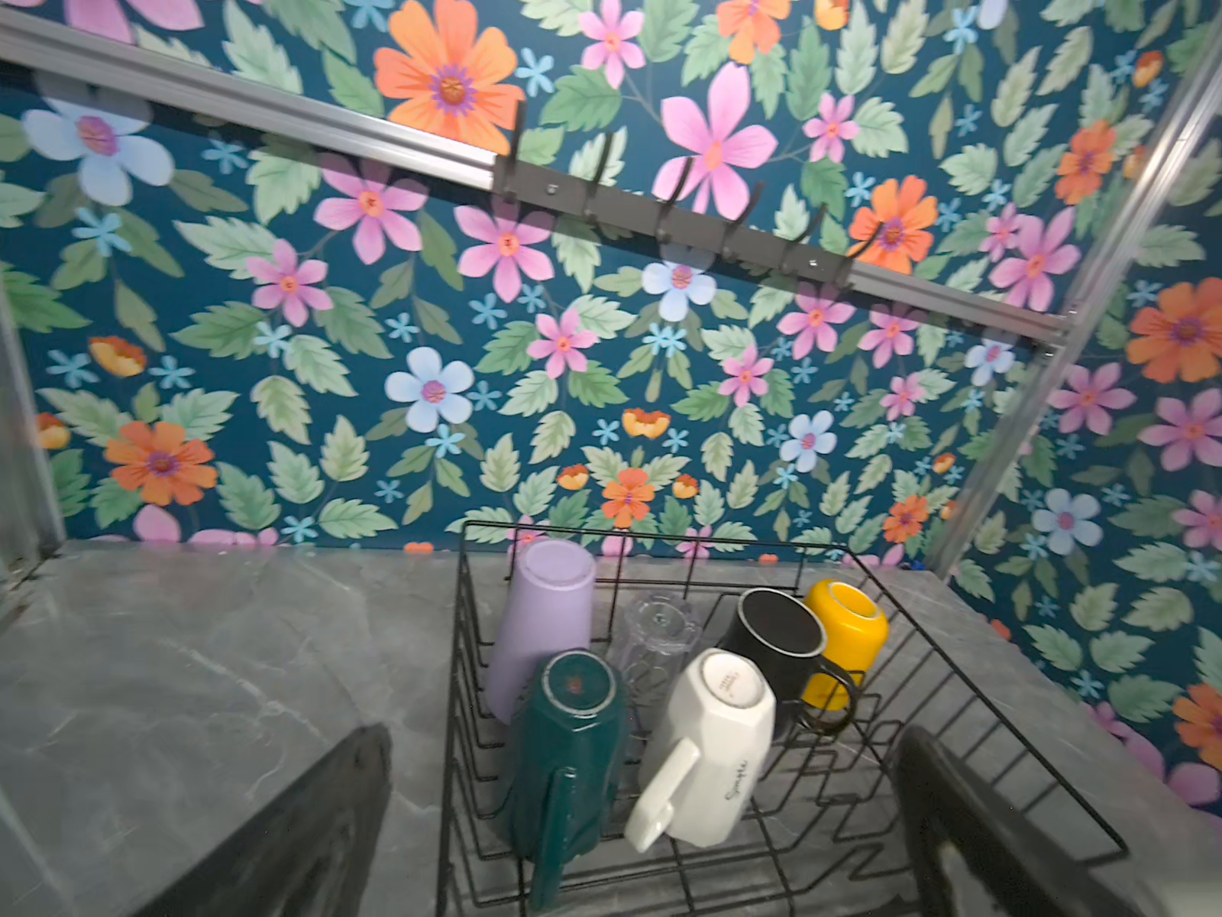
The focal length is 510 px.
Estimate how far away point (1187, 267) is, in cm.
64.2
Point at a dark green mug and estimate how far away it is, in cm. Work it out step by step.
Position in the image: (567, 730)
Opposite edges: (504, 769), (616, 791)
Apparent size = √((616 − 504)² + (791 − 769)²) = 114 px
Real size ≈ 7.2 cm
Depth = focal length × real size / apparent size = 510 × 7.2 / 114 = 32.2 cm
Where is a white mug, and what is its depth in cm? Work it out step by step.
Position in the image: (715, 730)
Opposite edges: (650, 739), (757, 779)
Apparent size = √((757 − 650)² + (779 − 739)²) = 114 px
Real size ≈ 7.8 cm
Depth = focal length × real size / apparent size = 510 × 7.8 / 114 = 34.9 cm
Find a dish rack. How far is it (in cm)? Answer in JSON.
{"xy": [812, 854], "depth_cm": 41.2}
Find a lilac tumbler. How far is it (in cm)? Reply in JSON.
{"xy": [552, 587], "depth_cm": 37.3}
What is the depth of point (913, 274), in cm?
65.3
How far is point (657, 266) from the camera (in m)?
0.57
